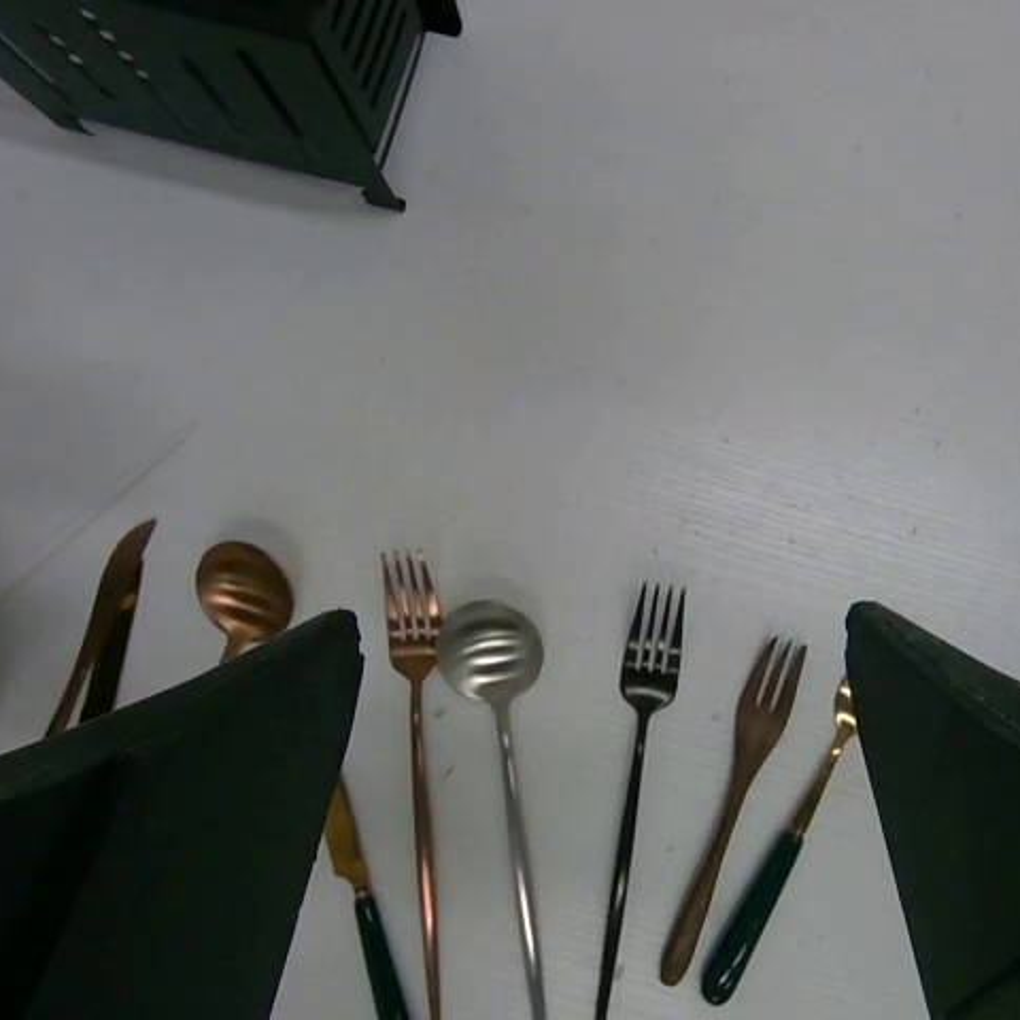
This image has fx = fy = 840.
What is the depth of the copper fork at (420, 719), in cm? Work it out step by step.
True size ≈ 18.4 cm
Edge pixels: (408, 554), (439, 954)
Size in pixels = √((439 - 408)² + (954 - 554)²) = 401 px
Depth = focal length · true size / size in pixels = 840 · 18.4 / 401 = 38.5 cm
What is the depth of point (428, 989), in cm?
37.7
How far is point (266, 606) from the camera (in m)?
0.38
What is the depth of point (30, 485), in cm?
40.8
